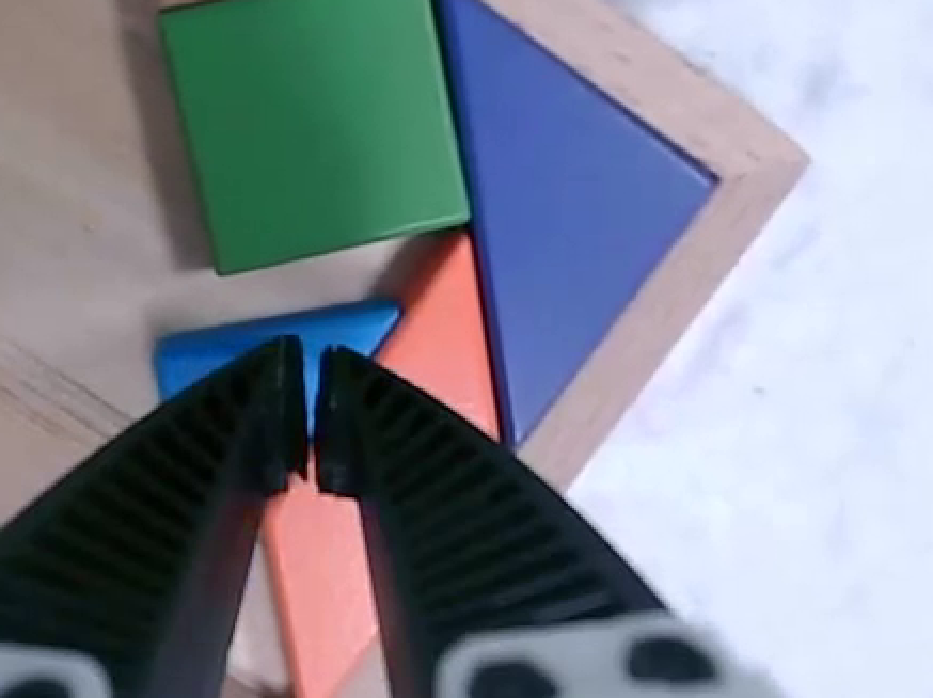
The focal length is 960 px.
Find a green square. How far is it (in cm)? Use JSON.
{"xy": [312, 84], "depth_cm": 12.3}
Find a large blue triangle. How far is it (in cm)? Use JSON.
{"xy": [581, 199], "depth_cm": 12.9}
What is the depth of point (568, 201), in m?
0.13
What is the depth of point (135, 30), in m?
0.13
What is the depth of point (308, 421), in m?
0.13
